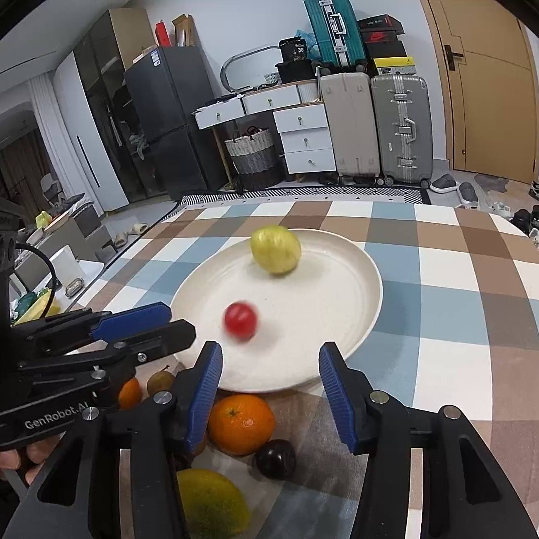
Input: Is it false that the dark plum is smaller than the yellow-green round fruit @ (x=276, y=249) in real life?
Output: no
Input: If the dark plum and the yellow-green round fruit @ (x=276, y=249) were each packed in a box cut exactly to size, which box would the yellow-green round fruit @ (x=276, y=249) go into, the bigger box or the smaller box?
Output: the bigger box
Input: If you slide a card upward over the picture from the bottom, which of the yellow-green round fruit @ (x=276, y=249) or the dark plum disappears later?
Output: the yellow-green round fruit
